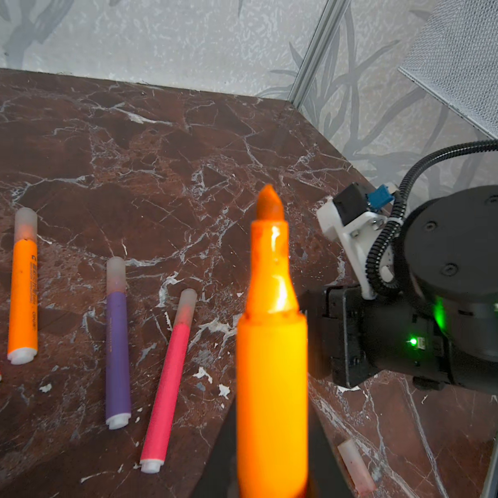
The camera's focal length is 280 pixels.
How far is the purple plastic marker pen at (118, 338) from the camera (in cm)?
21.9
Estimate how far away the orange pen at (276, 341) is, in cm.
5.9
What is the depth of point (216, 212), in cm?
37.3
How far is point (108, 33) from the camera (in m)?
0.45
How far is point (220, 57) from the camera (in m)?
0.60
